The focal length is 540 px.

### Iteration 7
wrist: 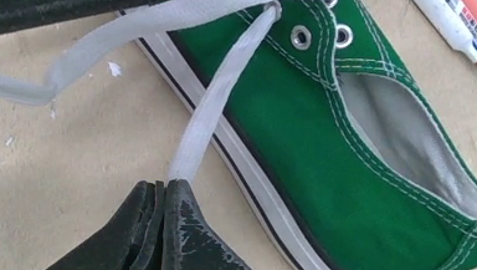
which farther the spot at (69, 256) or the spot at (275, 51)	The spot at (275, 51).
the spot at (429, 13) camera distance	313 mm.
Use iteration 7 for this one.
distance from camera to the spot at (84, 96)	213 mm.

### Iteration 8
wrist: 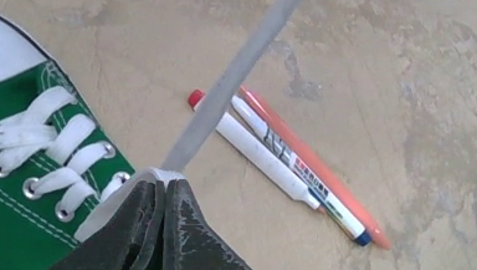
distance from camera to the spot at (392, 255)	360 mm.
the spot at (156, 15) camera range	360 mm.
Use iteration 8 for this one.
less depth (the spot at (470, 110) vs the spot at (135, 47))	The spot at (135, 47).
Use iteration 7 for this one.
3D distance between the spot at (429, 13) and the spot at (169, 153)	183 mm.
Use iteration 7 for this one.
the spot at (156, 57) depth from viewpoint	224 mm.
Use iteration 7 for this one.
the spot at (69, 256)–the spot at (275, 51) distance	143 mm.
